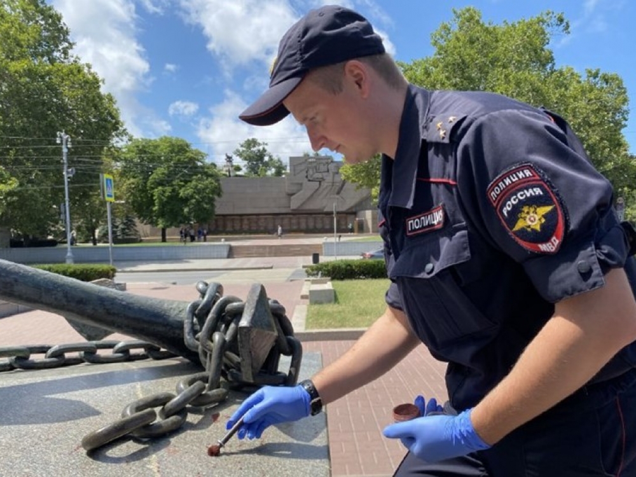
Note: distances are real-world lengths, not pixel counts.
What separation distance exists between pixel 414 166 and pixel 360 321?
698 cm

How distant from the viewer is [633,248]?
108 cm

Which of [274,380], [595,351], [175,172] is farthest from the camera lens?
[175,172]

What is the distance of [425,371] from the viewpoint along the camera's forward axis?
5.75m

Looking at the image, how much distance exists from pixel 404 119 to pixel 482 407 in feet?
2.14

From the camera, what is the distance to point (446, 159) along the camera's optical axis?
1.08 meters

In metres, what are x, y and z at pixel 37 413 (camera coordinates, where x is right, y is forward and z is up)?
(-1.10, 2.02, -0.69)

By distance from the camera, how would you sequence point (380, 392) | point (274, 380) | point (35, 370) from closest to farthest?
point (274, 380) → point (35, 370) → point (380, 392)

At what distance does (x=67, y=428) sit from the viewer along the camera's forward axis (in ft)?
6.16

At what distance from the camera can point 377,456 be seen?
11.3 ft

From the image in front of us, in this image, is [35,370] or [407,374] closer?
[35,370]

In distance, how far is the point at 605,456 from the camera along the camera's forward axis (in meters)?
1.10

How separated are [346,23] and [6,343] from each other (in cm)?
876

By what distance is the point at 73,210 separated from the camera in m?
27.9

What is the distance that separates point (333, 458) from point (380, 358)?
2.14 m

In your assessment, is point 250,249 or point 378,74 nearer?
point 378,74

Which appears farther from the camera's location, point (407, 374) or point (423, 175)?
point (407, 374)

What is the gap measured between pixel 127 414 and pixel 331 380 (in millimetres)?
717

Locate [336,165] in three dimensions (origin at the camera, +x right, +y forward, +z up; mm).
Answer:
(1752, 48125, 6799)

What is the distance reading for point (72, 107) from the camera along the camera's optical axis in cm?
2450

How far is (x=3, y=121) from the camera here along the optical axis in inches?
886

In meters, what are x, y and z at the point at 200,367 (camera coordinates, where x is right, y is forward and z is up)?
(-0.58, 2.55, -0.64)

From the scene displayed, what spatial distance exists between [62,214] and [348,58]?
89.1 ft
